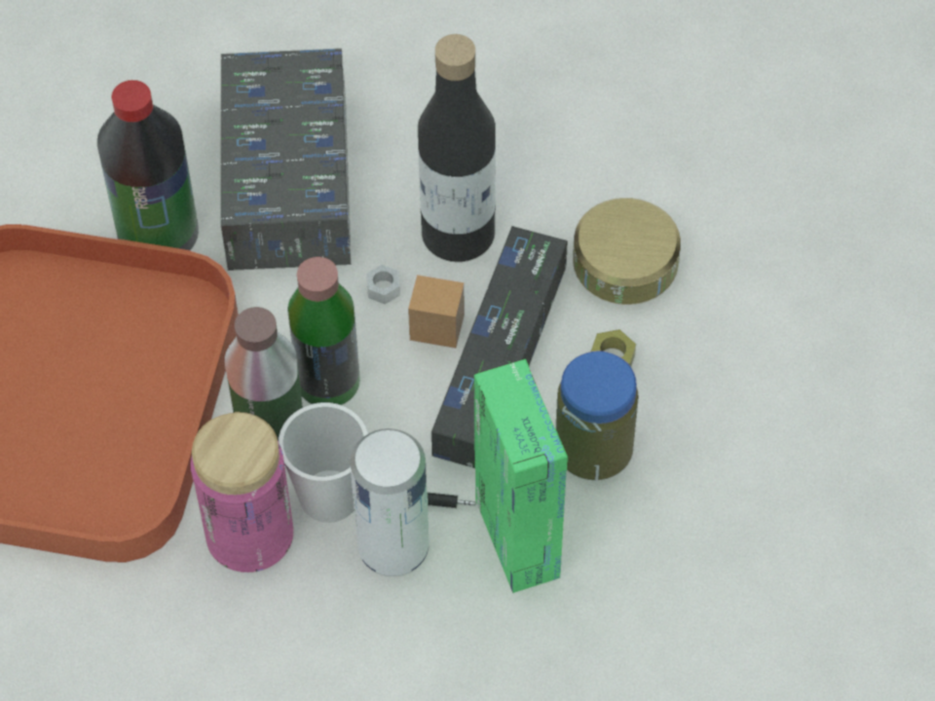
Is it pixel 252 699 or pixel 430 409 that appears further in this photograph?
pixel 430 409

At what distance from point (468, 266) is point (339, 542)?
0.877 feet

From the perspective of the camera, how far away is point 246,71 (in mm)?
1988

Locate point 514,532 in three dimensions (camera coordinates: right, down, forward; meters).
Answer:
(0.033, 0.128, 1.724)

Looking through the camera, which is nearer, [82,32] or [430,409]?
[430,409]

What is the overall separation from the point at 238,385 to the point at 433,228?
24.4 centimetres

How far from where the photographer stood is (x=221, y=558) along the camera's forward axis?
1803mm

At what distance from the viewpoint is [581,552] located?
5.984 ft

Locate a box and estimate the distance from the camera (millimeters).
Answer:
[501, 332], 1882 millimeters

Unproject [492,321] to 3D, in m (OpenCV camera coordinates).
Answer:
(0.019, -0.022, 1.888)

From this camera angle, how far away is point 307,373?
185.6 cm

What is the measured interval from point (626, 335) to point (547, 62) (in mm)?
291

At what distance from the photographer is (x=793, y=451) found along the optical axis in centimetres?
186.9

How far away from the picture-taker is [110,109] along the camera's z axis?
204.9cm

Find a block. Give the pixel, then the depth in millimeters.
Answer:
(436, 311), 1885 millimeters

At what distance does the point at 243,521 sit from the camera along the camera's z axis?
1.743 meters

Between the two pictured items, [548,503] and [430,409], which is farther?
[430,409]

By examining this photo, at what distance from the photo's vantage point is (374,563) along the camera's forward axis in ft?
5.903

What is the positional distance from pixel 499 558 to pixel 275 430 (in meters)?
0.192
